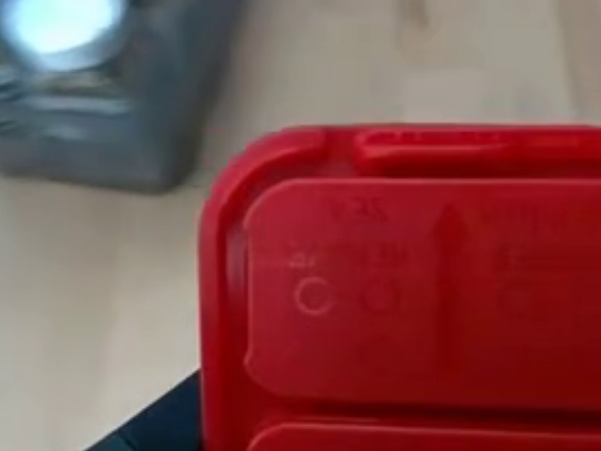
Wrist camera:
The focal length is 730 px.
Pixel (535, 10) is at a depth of 42.5 centimeters.
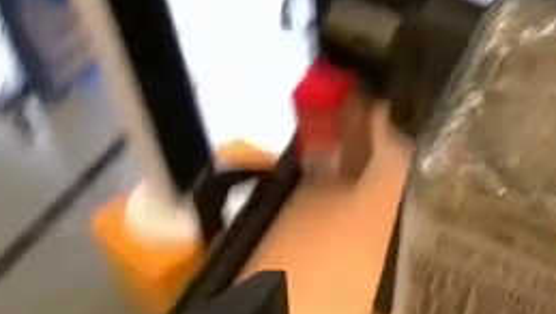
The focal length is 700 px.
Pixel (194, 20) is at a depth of 318.7 centimeters.
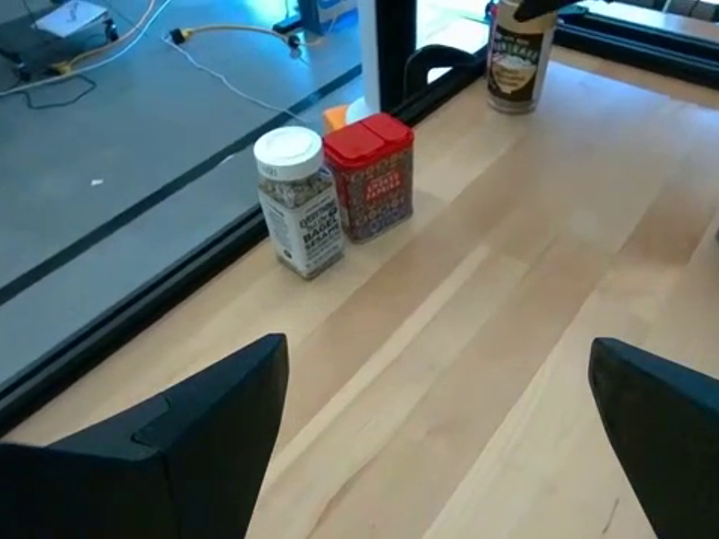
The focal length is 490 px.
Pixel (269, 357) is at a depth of 9.3 centimeters.
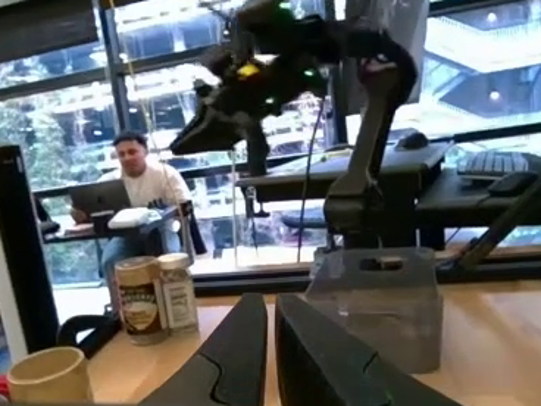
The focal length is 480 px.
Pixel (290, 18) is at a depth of 57.1 centimeters.
